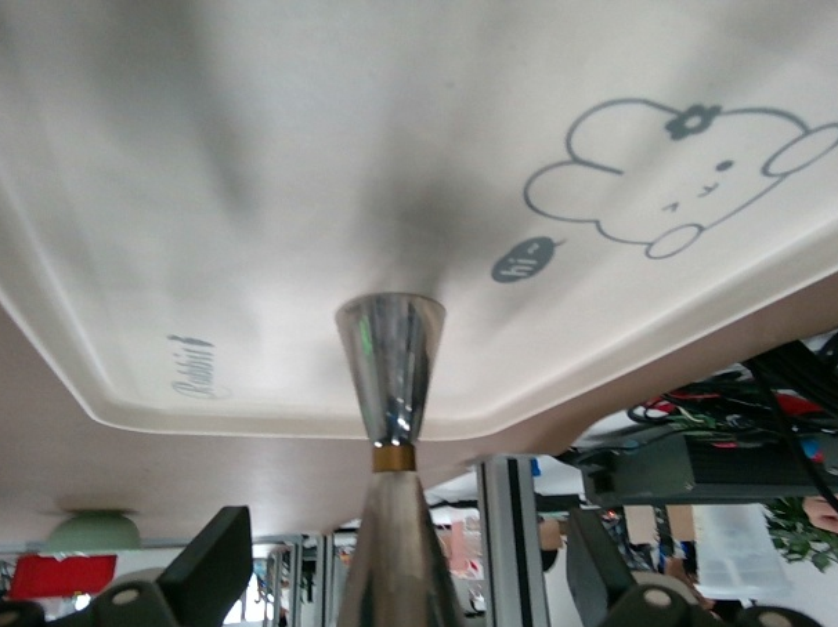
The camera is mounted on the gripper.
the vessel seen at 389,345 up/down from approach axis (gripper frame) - Up 0.058 m
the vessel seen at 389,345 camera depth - 0.181 m
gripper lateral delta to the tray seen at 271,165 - Left 0.028 m
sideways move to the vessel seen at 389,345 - Left 0.008 m
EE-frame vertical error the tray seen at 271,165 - Up 0.104 m
